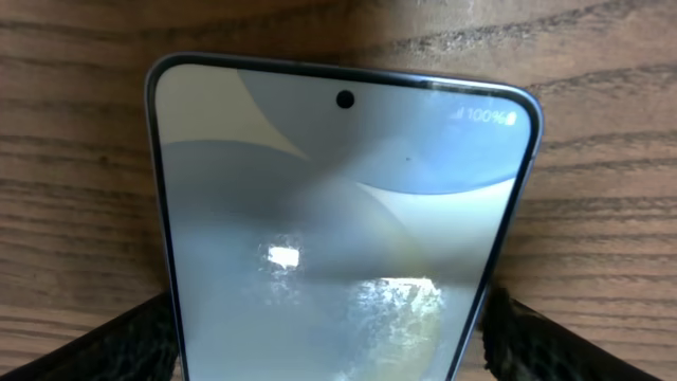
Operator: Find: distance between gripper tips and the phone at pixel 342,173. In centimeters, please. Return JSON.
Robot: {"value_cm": 4.4}
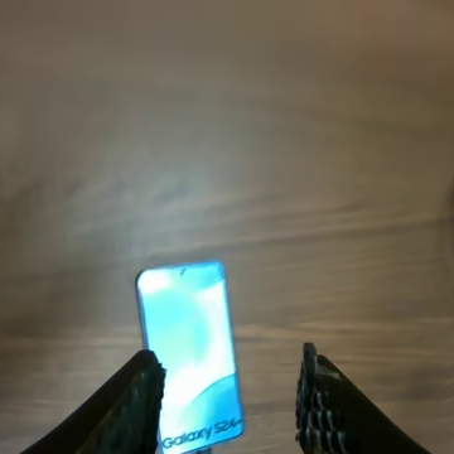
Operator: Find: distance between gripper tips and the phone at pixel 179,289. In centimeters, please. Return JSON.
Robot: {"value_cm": 25.7}
